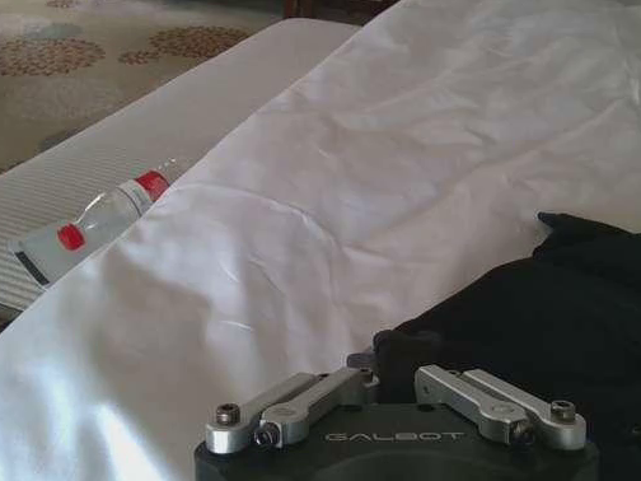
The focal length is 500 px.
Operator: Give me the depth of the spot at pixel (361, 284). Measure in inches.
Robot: 15.5 in
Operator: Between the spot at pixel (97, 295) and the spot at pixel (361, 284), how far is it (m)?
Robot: 0.187 m
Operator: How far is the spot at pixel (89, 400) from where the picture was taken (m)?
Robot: 0.276 m
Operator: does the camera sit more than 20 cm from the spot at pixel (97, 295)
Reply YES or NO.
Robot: YES
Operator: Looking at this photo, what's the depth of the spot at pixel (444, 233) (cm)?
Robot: 43.6 cm
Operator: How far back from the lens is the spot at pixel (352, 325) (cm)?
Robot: 36.0 cm
